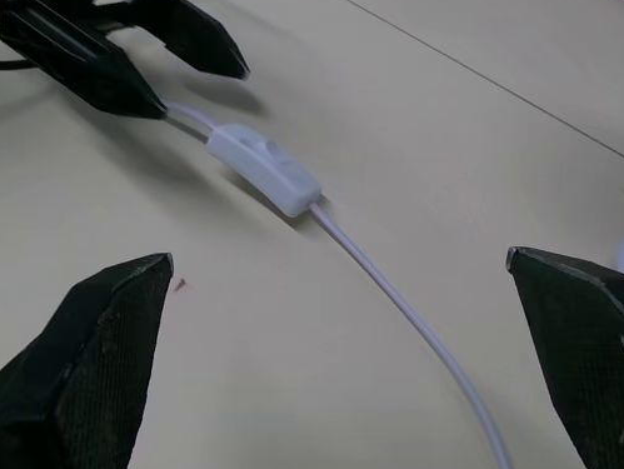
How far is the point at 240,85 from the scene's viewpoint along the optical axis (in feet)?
0.954

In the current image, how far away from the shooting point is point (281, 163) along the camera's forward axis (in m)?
0.224

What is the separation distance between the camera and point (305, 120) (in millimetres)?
276

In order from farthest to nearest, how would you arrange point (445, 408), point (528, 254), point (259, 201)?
point (259, 201)
point (445, 408)
point (528, 254)

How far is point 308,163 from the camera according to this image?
256 millimetres

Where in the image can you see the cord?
(423, 328)

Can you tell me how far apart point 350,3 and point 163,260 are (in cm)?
32.7

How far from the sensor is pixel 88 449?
0.062 metres

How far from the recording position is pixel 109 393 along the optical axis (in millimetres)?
69

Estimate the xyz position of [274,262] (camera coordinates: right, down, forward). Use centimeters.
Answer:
(-1.7, 1.2, 22.1)

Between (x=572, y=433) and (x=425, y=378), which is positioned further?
(x=425, y=378)

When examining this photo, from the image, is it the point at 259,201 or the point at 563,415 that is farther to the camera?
the point at 259,201

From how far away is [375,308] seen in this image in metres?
0.207

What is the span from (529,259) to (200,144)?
19.8 centimetres

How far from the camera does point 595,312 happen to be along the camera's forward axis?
0.246 feet

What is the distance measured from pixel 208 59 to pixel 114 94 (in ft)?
0.270

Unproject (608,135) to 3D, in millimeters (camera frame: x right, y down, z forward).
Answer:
(172, -58, 290)

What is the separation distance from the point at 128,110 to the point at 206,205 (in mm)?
57

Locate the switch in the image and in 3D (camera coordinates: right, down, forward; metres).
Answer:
[263,168], at (-0.022, -0.030, 0.221)
